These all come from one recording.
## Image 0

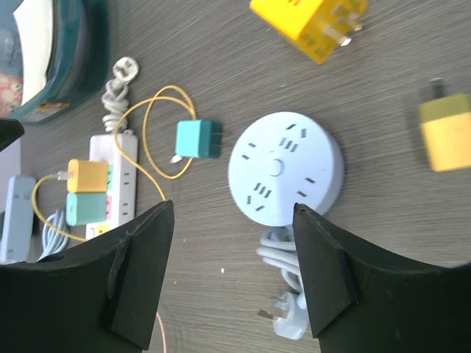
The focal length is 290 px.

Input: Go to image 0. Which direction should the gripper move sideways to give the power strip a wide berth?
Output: right
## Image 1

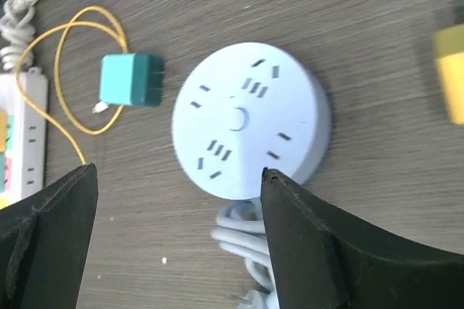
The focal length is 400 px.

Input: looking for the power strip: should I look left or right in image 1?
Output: left
